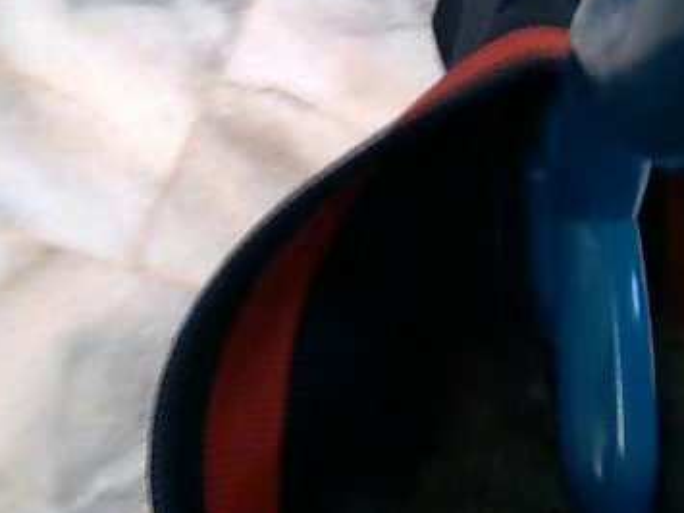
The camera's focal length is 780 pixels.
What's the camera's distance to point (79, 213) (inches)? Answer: Approximately 31.3 inches.
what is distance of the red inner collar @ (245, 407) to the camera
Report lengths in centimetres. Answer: The depth is 9.4 centimetres.
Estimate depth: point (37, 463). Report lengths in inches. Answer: I'd say 28.5 inches.
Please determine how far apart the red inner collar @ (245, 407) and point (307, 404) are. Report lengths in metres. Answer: Close to 0.007 metres.
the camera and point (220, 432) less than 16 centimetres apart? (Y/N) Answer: Y
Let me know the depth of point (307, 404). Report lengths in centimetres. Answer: 9.6 centimetres from the camera.
